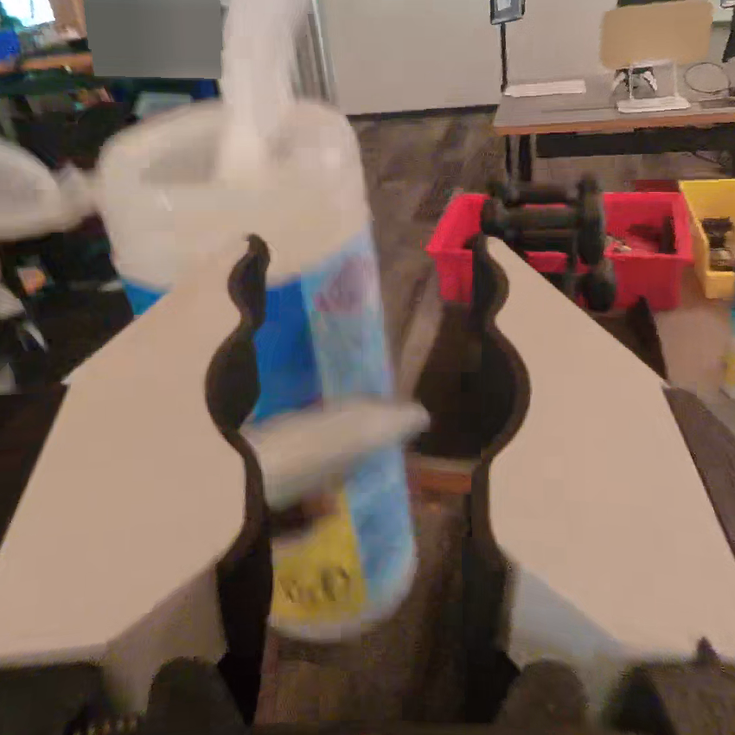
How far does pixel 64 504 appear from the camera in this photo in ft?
0.256

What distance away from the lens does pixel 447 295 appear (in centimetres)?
121.9

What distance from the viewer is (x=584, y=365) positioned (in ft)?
0.320

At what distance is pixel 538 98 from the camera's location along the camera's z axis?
8.742 feet

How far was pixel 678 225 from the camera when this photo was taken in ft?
3.778

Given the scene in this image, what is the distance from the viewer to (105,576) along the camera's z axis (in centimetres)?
7.1
